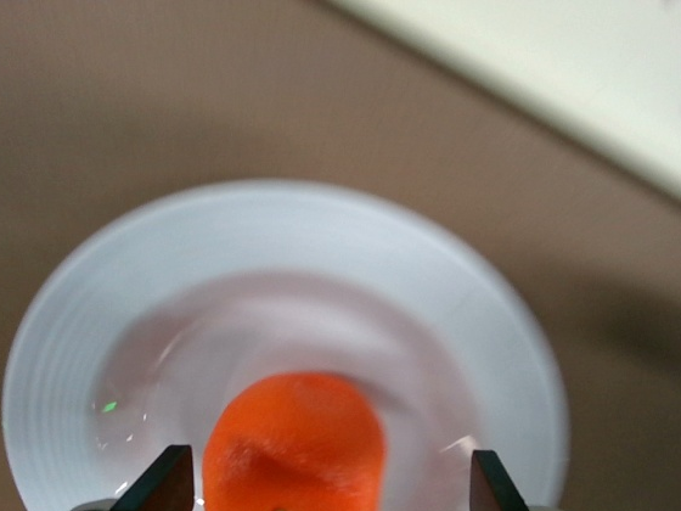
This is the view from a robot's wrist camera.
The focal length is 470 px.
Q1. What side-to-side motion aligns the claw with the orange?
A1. 1.3 centimetres to the left

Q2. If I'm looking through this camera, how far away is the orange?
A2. 15.7 centimetres

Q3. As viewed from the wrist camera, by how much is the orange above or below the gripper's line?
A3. 0.5 centimetres up

